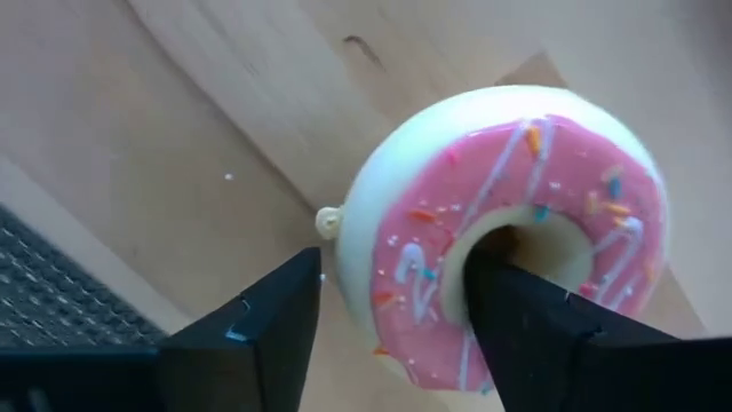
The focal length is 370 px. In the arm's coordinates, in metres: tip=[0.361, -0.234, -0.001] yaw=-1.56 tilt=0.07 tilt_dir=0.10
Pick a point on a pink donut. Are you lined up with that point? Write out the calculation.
Pink donut: pixel (532, 173)
Going straight down, the gripper lands at: (400, 269)
Error right in the image: about 0.024 m
Error up in the image: about 0.034 m
Image right, in the arm's axes = (cos(yaw), sin(yaw)) = (cos(-1.56), sin(-1.56)) = (0.011, -1.000)
Image up, in the arm's axes = (-sin(yaw), cos(yaw)) = (1.000, 0.011)
Move = error right * image right + error up * image up = 0.024 * (0.011, -1.000) + 0.034 * (1.000, 0.011) = (0.034, -0.024) m
Goal = tip + move = (0.361, -0.234) + (0.034, -0.024) = (0.395, -0.258) m
Distance to move = sqrt(0.034^2 + (-0.024)^2) = 0.042 m
Lined up (within 0.02 m)? 0.042 >= 0.02, so no
